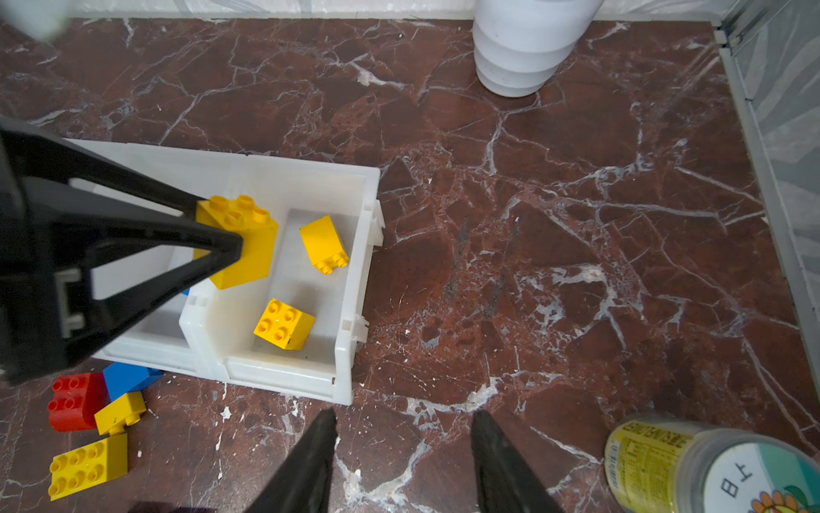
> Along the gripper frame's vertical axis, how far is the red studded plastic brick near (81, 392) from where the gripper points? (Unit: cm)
Down 13.7 cm
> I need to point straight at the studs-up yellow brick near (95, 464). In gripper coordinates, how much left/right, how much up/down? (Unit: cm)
Left 25.9 cm and down 17.3 cm
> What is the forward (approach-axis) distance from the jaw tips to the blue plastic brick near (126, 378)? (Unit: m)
0.136 m
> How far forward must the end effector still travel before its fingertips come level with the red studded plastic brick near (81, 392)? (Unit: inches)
5.0 in
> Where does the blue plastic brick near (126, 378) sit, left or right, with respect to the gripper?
Left
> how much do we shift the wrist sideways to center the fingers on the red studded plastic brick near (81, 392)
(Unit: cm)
Left 29.2 cm
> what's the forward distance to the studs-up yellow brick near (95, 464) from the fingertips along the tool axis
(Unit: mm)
88 mm
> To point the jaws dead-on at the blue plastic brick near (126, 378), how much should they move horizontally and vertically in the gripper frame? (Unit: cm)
Left 25.4 cm and down 13.0 cm
